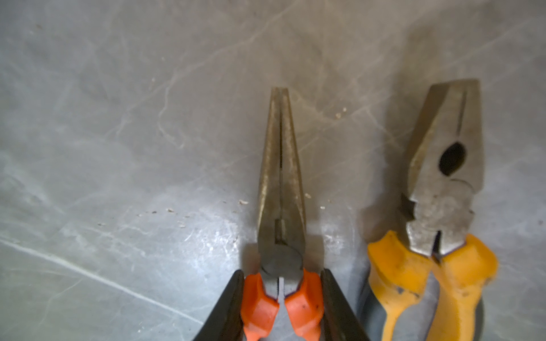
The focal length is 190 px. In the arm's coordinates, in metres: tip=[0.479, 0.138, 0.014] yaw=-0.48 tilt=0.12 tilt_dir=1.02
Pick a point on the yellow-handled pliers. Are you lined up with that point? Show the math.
Yellow-handled pliers: pixel (431, 244)
Going straight down, the gripper lands at: (279, 280)
Gap right in the image ≈ 0.057 m
Gap up in the image ≈ 0.032 m
Image right, in the arm's axes = (cos(yaw), sin(yaw)) = (cos(-0.48), sin(-0.48)) = (0.887, -0.462)
Image up, in the arm's axes = (-sin(yaw), cos(yaw)) = (0.462, 0.887)
Move = gap right · image right + gap up · image up = 0.057 · (0.887, -0.462) + 0.032 · (0.462, 0.887) = (0.065, 0.002) m
Target = tip + move = (0.479, 0.138) + (0.065, 0.002) = (0.544, 0.140) m
Distance to move = √(0.065² + 0.002²) = 0.065 m
Lined up (within 0.02 m)? 0.065 ≥ 0.02, so no
